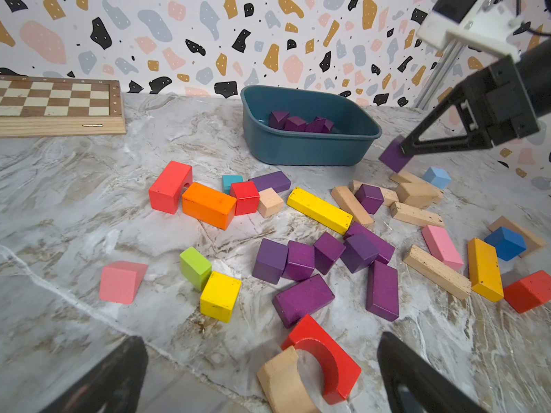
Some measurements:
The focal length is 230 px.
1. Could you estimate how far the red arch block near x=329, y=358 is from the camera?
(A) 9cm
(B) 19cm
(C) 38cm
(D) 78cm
B
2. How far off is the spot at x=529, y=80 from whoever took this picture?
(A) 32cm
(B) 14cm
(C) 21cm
C
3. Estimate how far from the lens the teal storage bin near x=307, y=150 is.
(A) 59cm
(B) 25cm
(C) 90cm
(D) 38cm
D
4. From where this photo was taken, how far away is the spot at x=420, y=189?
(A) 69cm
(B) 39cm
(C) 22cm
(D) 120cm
B
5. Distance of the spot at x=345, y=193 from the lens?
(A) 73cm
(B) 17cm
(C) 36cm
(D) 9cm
C
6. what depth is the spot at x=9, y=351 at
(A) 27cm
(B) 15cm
B
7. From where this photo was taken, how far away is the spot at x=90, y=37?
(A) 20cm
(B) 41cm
B
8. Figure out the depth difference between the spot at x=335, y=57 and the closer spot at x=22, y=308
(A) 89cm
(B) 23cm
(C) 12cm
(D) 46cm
D
